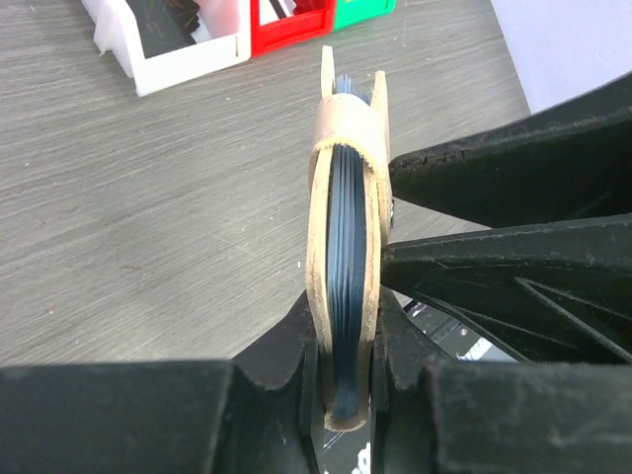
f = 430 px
Is it the point at [395, 118] or the point at [525, 94] that's closer to the camera? Answer in a sentence.
Between the point at [395, 118] and the point at [525, 94], the one more in the foreground is the point at [395, 118].
Is it the point at [370, 193] or the point at [198, 35] that's closer to the camera? Answer in a sentence.
Between the point at [370, 193] and the point at [198, 35], the one more in the foreground is the point at [370, 193].
Is it the point at [449, 254] or the point at [285, 292] that's closer to the camera? Answer in a sentence.
Between the point at [449, 254] and the point at [285, 292], the one more in the foreground is the point at [449, 254].
How far is the point at [370, 193] from the point at [525, 94], in millimetres? Answer in a sentence.
The point at [370, 193] and the point at [525, 94] sit about 820 mm from each other.
Give me the range from the camera to the point at [454, 58]. Give it in millimetres. Answer in a sentence.
The estimated depth of the point at [454, 58] from the camera is 671 mm.
In the actual world, the point at [198, 35] is how far from the point at [454, 58], in millimetres? Answer in a sentence.
The real-world distance between the point at [198, 35] and the point at [454, 58] is approximately 421 mm.
